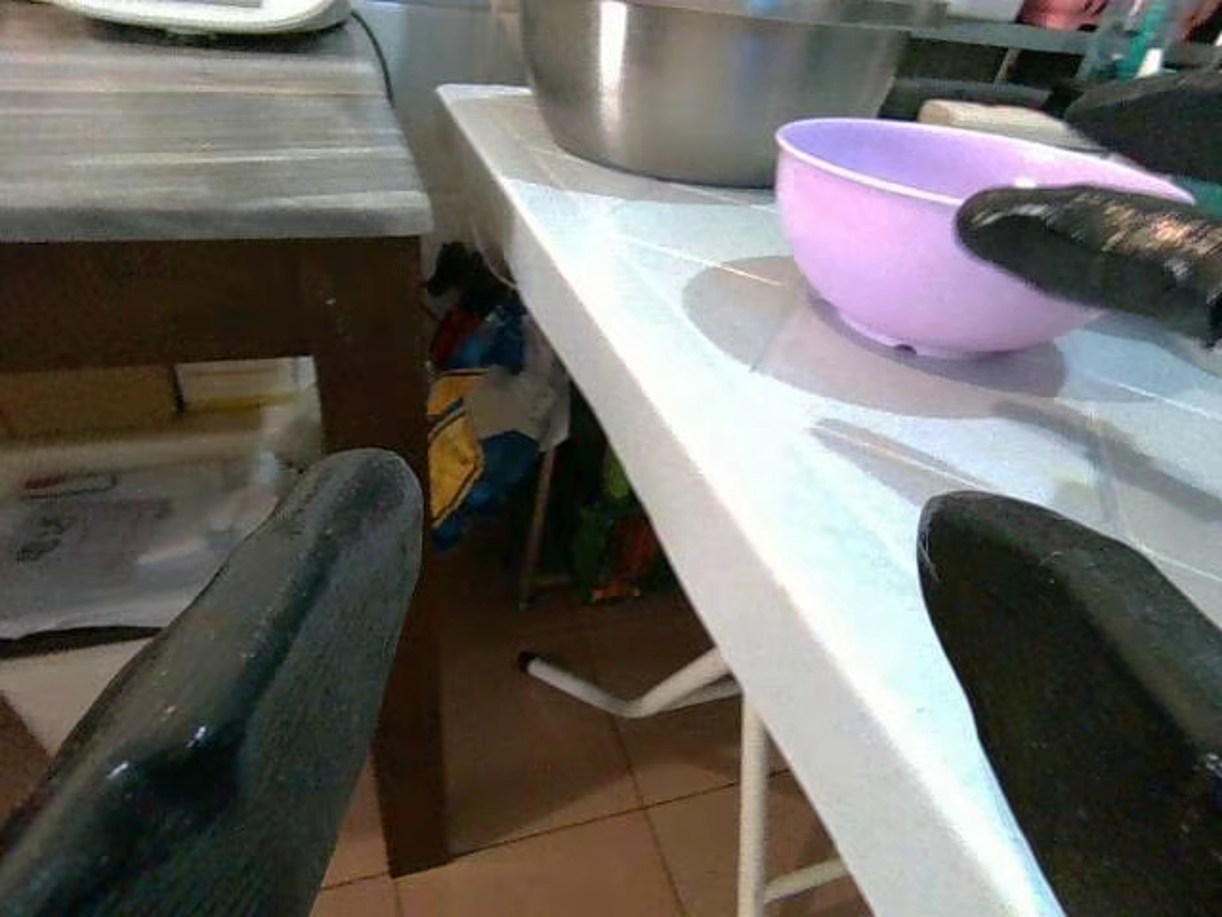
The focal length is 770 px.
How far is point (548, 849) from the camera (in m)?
0.827
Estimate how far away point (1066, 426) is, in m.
0.252
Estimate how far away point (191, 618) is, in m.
0.064
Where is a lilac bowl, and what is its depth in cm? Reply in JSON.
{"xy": [871, 191], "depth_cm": 24.0}
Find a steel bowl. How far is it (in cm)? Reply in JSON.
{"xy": [655, 86], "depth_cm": 41.5}
